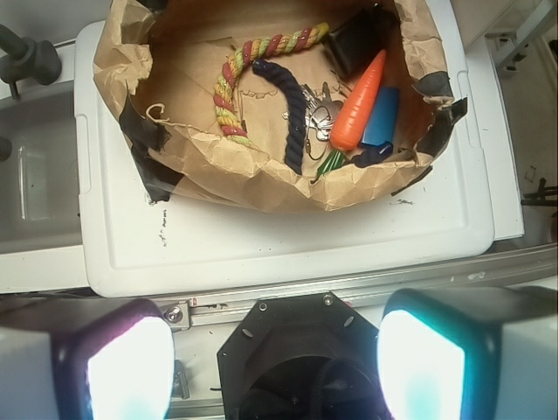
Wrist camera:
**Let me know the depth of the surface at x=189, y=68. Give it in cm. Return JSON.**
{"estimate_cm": 28.9}

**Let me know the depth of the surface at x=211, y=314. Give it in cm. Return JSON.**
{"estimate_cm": 27.7}

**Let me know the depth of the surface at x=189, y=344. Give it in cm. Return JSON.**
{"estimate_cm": 27.7}

